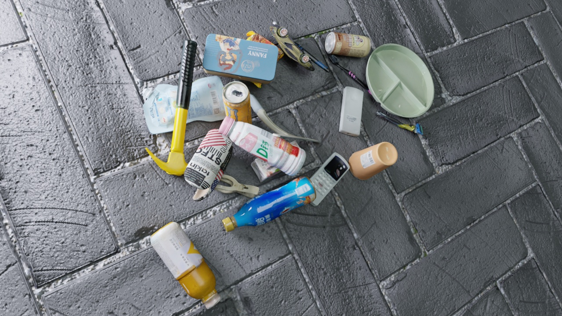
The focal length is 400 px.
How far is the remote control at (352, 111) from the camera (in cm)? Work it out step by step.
Edges: (354, 87), (349, 135)
Physical size across the view ≈ 12.9 cm
Size in the image = √((354 - 349)² + (135 - 87)²) = 48 px
Depth = focal length × physical size / size in the image = 400 × 12.9 / 48 = 107.5 cm
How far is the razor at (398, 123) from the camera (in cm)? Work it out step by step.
Edges: (376, 115), (422, 129)
Physical size across the view ≈ 13.4 cm
Size in the image = √((422 - 376)² + (129 - 115)²) = 48 px
Depth = focal length × physical size / size in the image = 400 × 13.4 / 48 = 111.7 cm
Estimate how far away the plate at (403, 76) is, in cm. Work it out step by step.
Edges: (399, 44), (399, 116)
Physical size across the view ≈ 20.6 cm
Size in the image = 116 - 44 = 72 px
Depth = focal length × physical size / size in the image = 400 × 20.6 / 72 = 114.4 cm
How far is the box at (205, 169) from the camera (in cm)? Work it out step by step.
Edges: (228, 138), (192, 198)
Physical size across the view ≈ 15.2 cm
Size in the image = √((228 - 192)² + (198 - 138)²) = 70 px
Depth = focal length × physical size / size in the image = 400 × 15.2 / 70 = 86.9 cm
